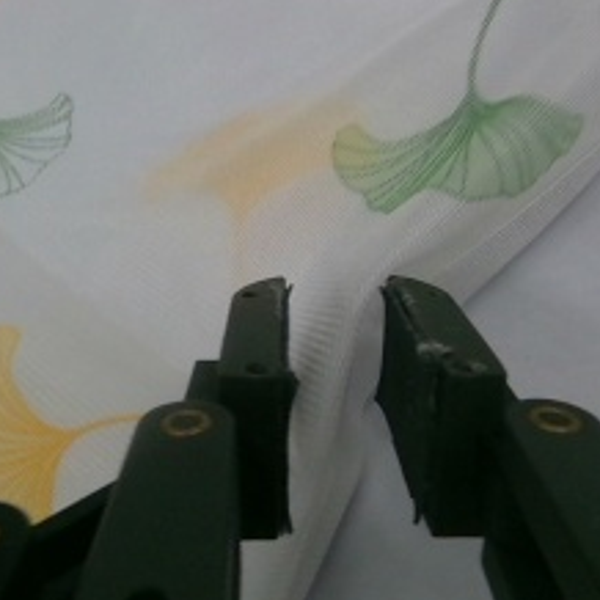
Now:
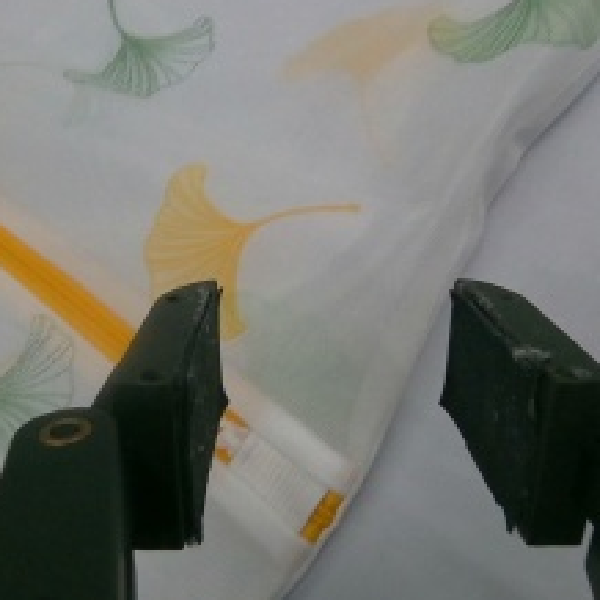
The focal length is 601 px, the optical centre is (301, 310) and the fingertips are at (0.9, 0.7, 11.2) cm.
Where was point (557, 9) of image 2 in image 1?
[485, 142]
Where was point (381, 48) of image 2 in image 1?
[271, 167]
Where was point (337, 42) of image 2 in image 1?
[218, 151]
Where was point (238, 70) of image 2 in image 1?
[93, 180]
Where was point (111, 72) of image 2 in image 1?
out of view
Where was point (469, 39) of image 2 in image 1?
[386, 172]
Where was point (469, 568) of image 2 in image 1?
out of view
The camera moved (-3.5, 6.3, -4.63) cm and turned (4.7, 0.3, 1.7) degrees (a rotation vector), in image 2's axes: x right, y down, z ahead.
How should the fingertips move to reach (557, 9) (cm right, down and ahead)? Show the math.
Match in image 1: (485, 142)
Lens distortion: small
Without the rotation = (485, 142) rotated by (-4.7, -0.3, -1.7) degrees = (474, 189)
Disparity in y = 189 - 9 = 180 px
Pixels from centre = 189 - 310 = -121 px
Depth = (focal length · move down - pixels from centre · move ahead) / disparity = (601 · 6.3 - (-121) · (-4.63)) / 180 = (3786.3 - 560.23) / 180 = 3226.07 / 180 = 17.9 cm
Right of the camera ≈ 7.7 cm
Down from the camera ≈ -9.1 cm
Offset = (right, down, depth) - fingertips = (7.7, -9.1, 17.9) - (0.9, 0.7, 11.2) = (6.8, -9.8, 6.7) cm
If I closed now, would that point be between the fingertips? no
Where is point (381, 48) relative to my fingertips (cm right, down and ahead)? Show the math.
Match in image 1: (271, 167)
Lens distortion: small
Without the rotation = (271, 167) rotated by (-4.7, -0.3, -1.7) degrees = (265, 219)
Disparity in y = 219 - 48 = 171 px
Pixels from centre = 219 - 310 = -91 px
Depth = (focal length · move down - pixels from centre · move ahead) / disparity = (601 · 6.3 - (-91) · (-4.63)) / 171 = (3786.3 - 421.33) / 171 = 3364.97 / 171 = 19.7 cm
Right of the camera = (x - centre x) · depth / focal length = (381 - 301) · 19.7 / 601 = 2.6 cm
Down from the camera = (y - centre y) · depth / focal length = (48 - 310) · 19.7 / 601 = -8.6 cm
Offset = (right, down, depth) - fingertips = (2.6, -8.6, 19.7) - (0.9, 0.7, 11.2) = (1.7, -9.3, 8.5) cm
If I closed now, would that point be between the fingertips? no
